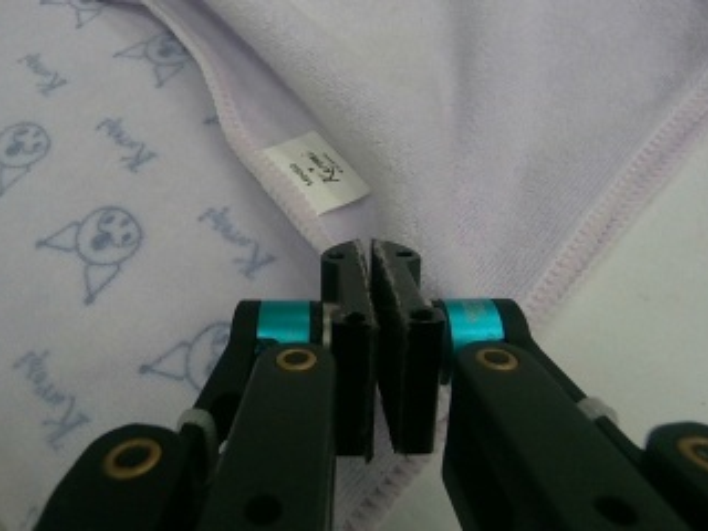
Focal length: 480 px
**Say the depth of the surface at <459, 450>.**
In this image, the depth of the surface at <459, 450> is roughly 2.8 in.

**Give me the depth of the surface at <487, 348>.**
From the lens, the surface at <487, 348> is about 2.9 in away.

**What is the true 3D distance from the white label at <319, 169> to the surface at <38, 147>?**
The segment joining the white label at <319, 169> and the surface at <38, 147> has a length of 3.7 in.

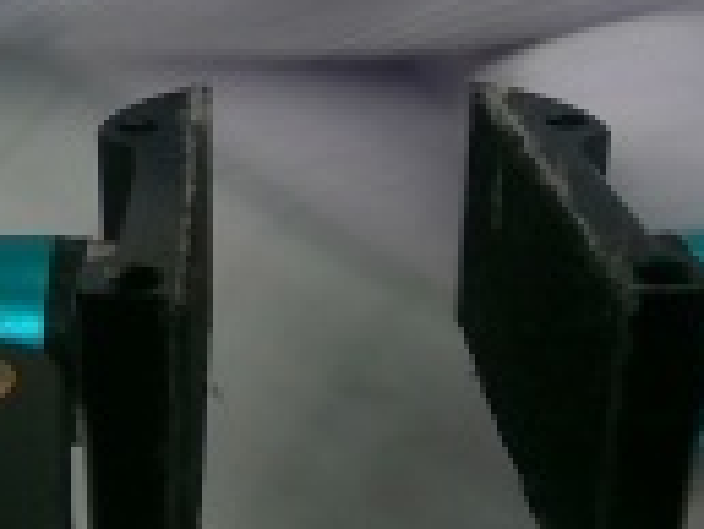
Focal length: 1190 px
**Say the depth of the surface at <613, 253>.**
In this image, the depth of the surface at <613, 253> is roughly 3.1 in.

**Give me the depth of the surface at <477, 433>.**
From the lens, the surface at <477, 433> is about 6.1 in away.

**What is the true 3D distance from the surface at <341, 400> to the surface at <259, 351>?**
The segment joining the surface at <341, 400> and the surface at <259, 351> has a length of 0.5 in.

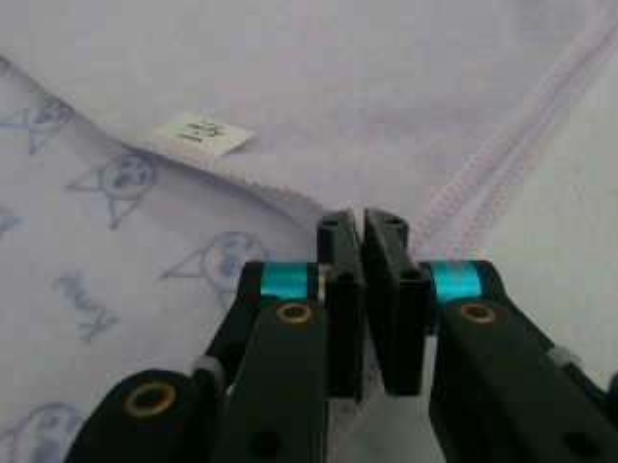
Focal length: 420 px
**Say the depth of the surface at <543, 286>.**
In this image, the depth of the surface at <543, 286> is roughly 4.2 in.

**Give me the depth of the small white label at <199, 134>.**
From the lens, the small white label at <199, 134> is about 5.5 in away.

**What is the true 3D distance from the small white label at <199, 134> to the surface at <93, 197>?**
The segment joining the small white label at <199, 134> and the surface at <93, 197> has a length of 1.5 in.

